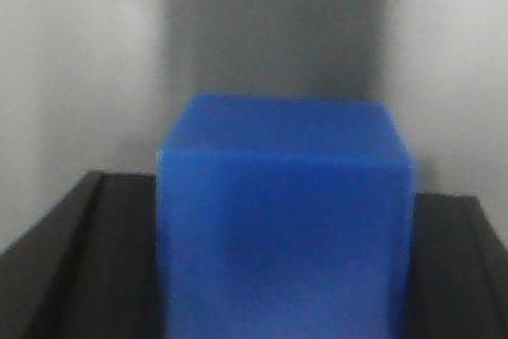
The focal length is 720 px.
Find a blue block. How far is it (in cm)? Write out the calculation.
Position in the image: (285, 195)
Endpoints: (159, 236), (408, 249)
Apparent size = √((408 − 159)² + (249 − 236)²) = 249 px
Physical size ≈ 3.3 cm
Depth = focal length × physical size ÷ apparent size = 720 × 3.3 ÷ 249 = 9.5 cm
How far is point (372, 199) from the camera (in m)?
0.095
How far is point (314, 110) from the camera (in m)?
0.121
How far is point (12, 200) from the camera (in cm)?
15.0
